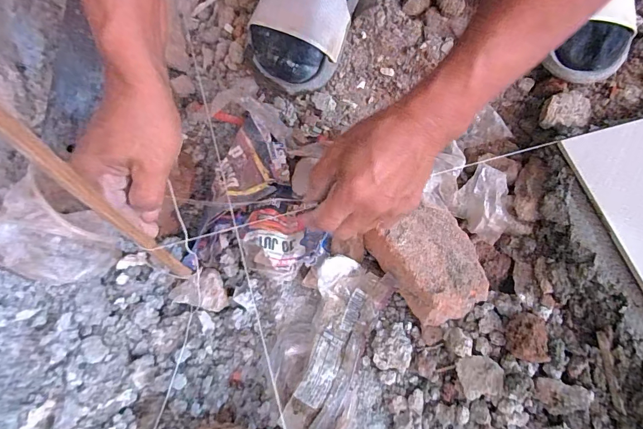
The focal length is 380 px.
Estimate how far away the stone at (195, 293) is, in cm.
38.8
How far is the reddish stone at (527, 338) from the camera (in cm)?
32.6
